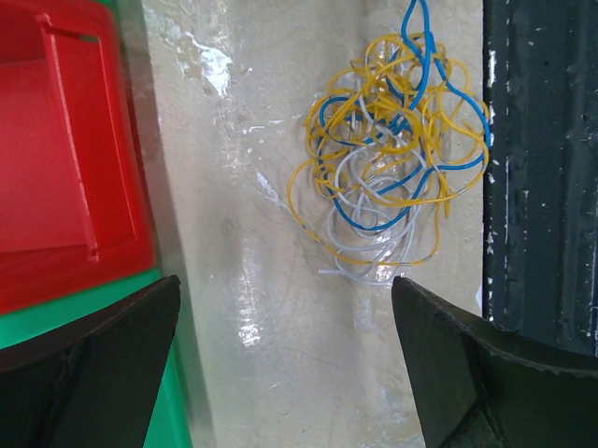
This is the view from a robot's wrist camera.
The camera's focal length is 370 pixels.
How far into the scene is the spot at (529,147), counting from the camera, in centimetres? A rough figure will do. 19
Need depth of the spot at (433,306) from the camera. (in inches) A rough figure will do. 4
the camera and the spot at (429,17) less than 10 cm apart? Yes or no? No.
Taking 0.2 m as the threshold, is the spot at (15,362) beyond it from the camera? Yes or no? No.
